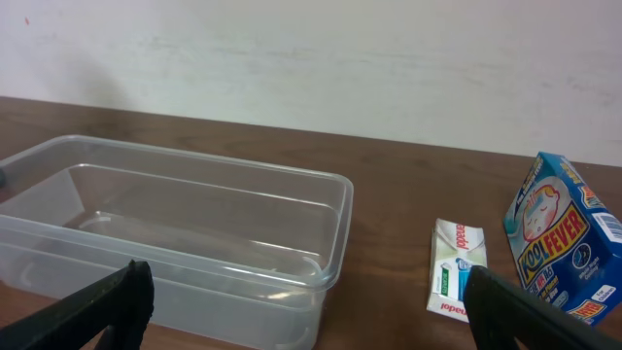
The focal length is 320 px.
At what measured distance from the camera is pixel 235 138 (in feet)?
1.922

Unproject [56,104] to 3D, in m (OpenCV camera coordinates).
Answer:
(-0.553, -0.152, 0.687)

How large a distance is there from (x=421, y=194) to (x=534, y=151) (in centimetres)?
28.5

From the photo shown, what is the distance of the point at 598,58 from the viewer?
484 millimetres

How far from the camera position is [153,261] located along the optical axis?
20.8cm

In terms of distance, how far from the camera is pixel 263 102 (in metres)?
0.622

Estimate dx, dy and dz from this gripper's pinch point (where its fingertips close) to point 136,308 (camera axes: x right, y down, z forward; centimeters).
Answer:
(-4.7, 0.3, -0.8)

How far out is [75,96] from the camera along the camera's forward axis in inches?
27.38

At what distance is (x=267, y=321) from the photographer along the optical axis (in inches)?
8.72

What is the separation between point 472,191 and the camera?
0.469 m

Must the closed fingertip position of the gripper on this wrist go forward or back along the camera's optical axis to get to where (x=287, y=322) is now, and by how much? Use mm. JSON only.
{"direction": "forward", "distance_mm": 127}

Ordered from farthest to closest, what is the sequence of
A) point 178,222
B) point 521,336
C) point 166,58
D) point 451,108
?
1. point 166,58
2. point 451,108
3. point 178,222
4. point 521,336

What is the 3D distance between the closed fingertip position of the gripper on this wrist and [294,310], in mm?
127

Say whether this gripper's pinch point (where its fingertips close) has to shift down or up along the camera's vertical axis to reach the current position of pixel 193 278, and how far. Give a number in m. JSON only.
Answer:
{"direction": "down", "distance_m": 0.035}

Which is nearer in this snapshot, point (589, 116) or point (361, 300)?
point (361, 300)

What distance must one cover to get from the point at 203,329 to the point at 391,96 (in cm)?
47.6

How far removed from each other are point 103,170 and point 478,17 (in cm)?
56.4

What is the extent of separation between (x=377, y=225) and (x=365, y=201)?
5.0 centimetres

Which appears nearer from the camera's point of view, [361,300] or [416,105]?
[361,300]

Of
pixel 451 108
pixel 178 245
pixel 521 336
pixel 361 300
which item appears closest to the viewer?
pixel 521 336

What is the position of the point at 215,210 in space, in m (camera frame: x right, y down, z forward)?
(-0.101, 0.040, 0.344)

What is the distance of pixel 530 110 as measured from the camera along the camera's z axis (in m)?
0.538

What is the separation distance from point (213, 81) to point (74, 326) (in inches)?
23.95

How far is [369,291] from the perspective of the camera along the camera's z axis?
0.303m

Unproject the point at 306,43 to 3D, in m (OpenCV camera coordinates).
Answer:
(-0.003, -0.228, 0.551)

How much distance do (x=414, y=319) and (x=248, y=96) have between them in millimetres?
490

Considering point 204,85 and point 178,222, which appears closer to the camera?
point 178,222
